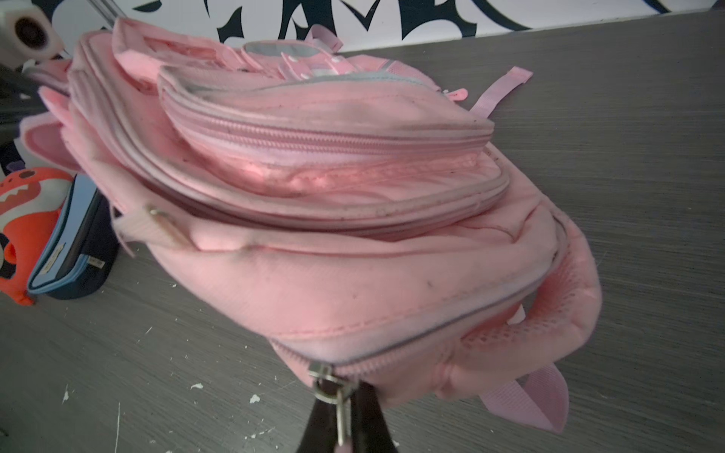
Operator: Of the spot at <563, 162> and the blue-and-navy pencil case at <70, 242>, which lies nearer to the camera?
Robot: spot at <563, 162>
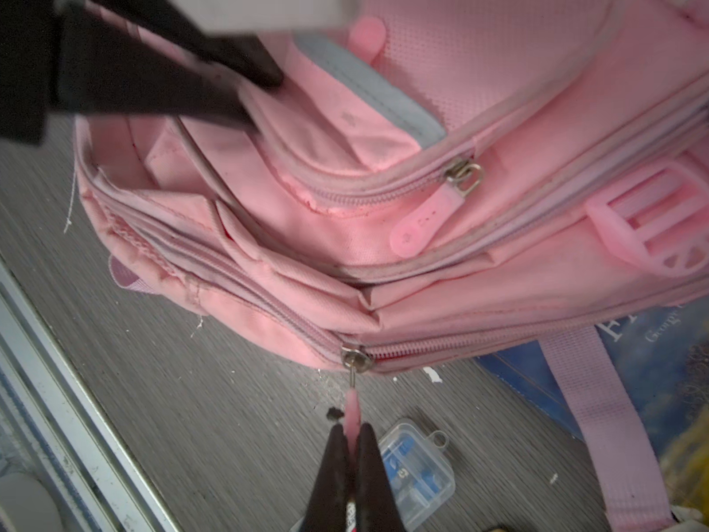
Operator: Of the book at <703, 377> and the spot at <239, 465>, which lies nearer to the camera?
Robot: book at <703, 377>
